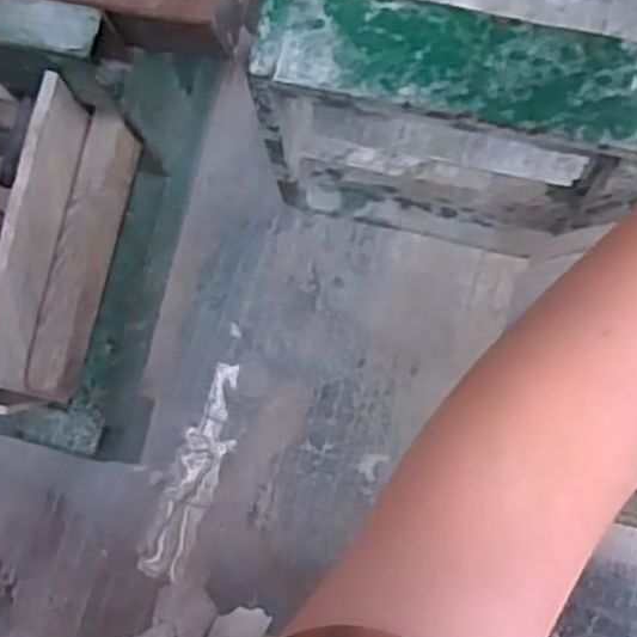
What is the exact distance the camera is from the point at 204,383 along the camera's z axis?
1.259 m

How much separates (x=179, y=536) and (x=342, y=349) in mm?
375

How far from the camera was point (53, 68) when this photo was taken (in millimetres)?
837

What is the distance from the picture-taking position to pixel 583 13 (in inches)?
51.05

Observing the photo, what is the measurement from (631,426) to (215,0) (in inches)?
26.10

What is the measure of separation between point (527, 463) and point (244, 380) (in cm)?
101.7

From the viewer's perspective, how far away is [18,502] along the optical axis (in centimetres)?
125.8

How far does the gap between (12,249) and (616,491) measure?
685 millimetres

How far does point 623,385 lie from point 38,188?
0.704 m

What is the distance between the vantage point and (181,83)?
1.057 m

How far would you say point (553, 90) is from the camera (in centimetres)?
50.0

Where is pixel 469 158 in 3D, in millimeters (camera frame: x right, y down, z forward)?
(218, -225, 1269)

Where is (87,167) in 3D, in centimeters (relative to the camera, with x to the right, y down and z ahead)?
(-25.1, -15.8, 93.2)

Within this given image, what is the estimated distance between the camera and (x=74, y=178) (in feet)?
3.023

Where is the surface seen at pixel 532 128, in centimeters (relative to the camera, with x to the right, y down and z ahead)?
(12.1, -10.4, 49.7)

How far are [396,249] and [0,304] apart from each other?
613 millimetres

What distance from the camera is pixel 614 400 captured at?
27.8 centimetres

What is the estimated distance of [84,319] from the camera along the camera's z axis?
942mm
